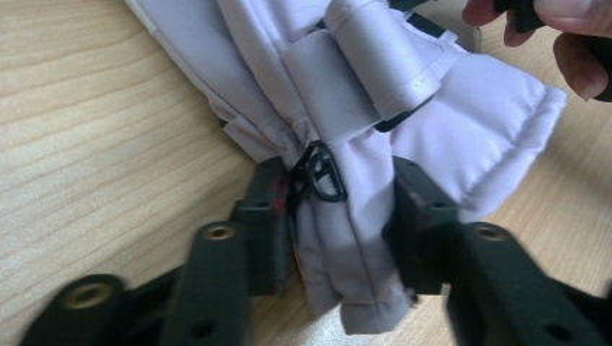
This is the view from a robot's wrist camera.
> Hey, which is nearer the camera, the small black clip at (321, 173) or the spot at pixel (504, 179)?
the small black clip at (321, 173)
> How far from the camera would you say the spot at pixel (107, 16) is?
around 0.118 m
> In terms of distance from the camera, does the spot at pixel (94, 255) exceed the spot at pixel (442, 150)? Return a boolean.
false
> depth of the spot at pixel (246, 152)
around 0.104 m
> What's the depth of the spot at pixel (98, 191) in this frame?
around 0.095 m
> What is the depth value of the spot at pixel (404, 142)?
around 0.125 m
